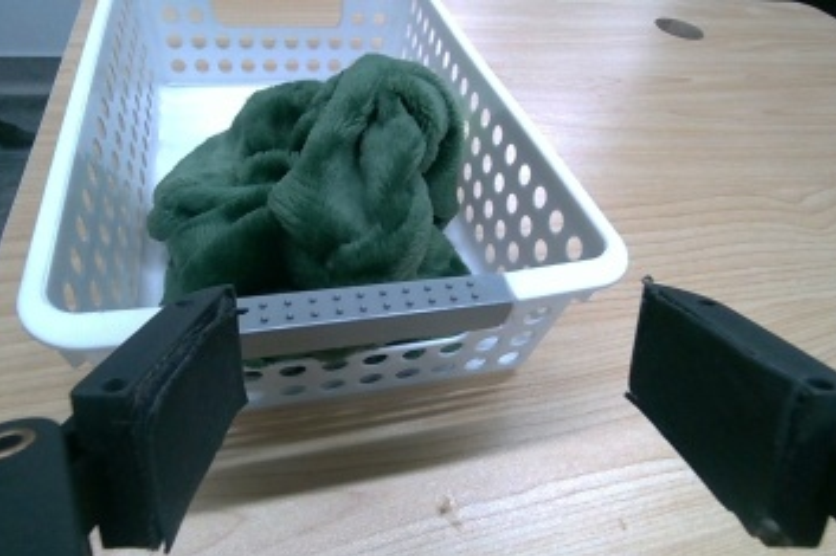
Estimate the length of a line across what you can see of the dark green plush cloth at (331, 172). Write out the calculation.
Real size ≈ 12.9 cm
Endpoints: (156, 189), (460, 160)
Size in pixels = sqrt((460 - 156)^2 + (189 - 160)^2) = 305 px
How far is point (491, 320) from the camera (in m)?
0.150
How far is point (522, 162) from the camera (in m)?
0.208
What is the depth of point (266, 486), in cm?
17.5
